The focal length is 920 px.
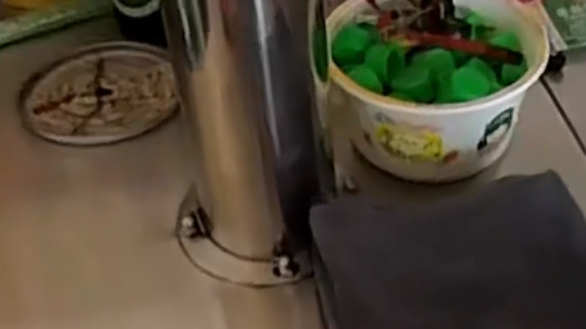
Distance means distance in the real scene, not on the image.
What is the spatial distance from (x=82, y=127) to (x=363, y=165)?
0.245 metres

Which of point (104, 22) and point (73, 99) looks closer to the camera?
point (73, 99)

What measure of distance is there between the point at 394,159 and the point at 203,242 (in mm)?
161

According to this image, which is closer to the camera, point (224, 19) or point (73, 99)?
point (224, 19)

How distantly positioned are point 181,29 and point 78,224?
2.617ft

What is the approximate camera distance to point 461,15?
2.489 ft

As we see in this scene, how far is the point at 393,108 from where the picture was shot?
661mm

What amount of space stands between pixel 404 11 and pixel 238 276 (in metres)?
0.247

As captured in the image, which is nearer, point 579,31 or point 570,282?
point 570,282

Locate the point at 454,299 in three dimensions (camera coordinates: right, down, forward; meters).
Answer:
(0.096, 0.080, 0.541)

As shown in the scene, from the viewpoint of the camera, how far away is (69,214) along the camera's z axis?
1.324 metres

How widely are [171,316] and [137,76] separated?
2.062ft

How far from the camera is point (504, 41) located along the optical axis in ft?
2.398

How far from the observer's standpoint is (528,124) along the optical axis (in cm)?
98.2

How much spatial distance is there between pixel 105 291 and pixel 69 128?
22.98 inches

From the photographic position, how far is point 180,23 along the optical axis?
574mm

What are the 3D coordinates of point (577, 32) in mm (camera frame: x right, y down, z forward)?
(266, -124, 843)

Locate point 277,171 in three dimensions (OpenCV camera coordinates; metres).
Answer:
(-0.010, 0.005, 0.641)

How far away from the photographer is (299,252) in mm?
668

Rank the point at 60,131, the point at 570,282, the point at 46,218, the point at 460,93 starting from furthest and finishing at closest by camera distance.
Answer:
the point at 46,218 > the point at 60,131 > the point at 460,93 > the point at 570,282

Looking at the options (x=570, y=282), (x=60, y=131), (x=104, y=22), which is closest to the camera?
(x=570, y=282)

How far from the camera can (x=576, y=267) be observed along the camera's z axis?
559 mm

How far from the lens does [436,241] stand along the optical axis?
1.898 ft
